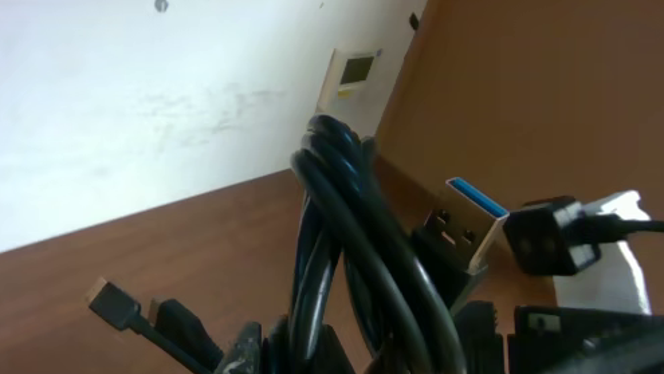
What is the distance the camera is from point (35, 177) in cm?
52.5

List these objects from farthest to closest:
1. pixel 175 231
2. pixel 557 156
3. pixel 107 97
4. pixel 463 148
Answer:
1. pixel 463 148
2. pixel 557 156
3. pixel 175 231
4. pixel 107 97

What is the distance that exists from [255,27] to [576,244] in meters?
0.528

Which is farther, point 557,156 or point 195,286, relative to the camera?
point 557,156

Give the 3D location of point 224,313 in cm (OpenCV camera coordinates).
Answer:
(-14.8, 17.4, 58.7)

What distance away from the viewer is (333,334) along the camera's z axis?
0.088 meters

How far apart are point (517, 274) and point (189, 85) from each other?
676mm

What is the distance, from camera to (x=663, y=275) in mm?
741

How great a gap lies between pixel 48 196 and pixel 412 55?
75.1 cm

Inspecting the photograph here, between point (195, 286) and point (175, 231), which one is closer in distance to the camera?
point (195, 286)

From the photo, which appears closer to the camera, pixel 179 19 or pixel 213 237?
pixel 179 19

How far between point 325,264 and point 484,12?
0.893 m

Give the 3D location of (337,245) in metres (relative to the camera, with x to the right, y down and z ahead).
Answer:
(0.001, 0.012, 0.092)

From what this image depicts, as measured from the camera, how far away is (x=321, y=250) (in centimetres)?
9.0

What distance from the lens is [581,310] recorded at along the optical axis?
249 millimetres

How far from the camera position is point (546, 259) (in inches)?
10.46

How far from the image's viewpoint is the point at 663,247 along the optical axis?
0.734 m

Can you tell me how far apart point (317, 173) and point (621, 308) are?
8.98 inches

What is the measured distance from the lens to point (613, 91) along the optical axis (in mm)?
745

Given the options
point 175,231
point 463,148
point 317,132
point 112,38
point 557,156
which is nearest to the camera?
point 317,132

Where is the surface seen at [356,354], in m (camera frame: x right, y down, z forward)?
(0.032, 0.231, 0.601)

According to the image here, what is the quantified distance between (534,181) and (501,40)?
0.273 metres

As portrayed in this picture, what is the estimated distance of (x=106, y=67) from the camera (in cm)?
51.1
